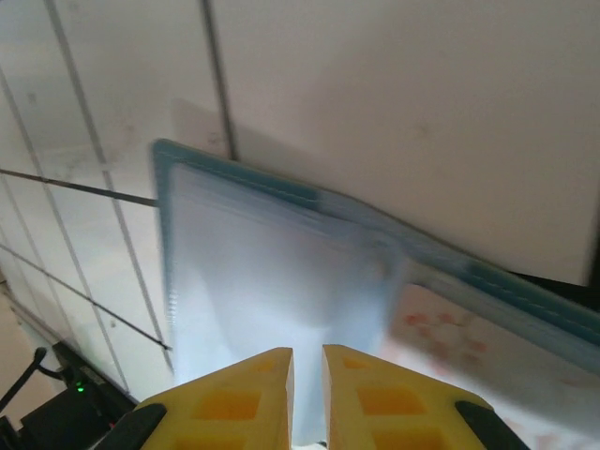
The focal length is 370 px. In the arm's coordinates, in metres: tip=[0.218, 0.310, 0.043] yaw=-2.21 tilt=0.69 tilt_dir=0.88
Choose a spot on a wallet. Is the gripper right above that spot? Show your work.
Wallet: at (277, 262)
Spot straight below the gripper: (353, 322)
Error right in the image ≈ -0.028 m
Error up in the image ≈ 0.011 m
Image right, in the arm's axes = (cos(yaw), sin(yaw)) = (cos(-2.21), sin(-2.21)) = (-0.597, -0.803)
Image up, in the arm's axes = (-sin(yaw), cos(yaw)) = (0.803, -0.597)
Move = error right · image right + error up · image up = -0.028 · (-0.597, -0.803) + 0.011 · (0.803, -0.597) = (0.026, 0.016) m
Goal = tip + move = (0.218, 0.310) + (0.026, 0.016) = (0.244, 0.326) m
Distance to move = √(0.026² + 0.016²) = 0.031 m
Lined up (within 0.02 m)? 0.031 ≥ 0.02, so no
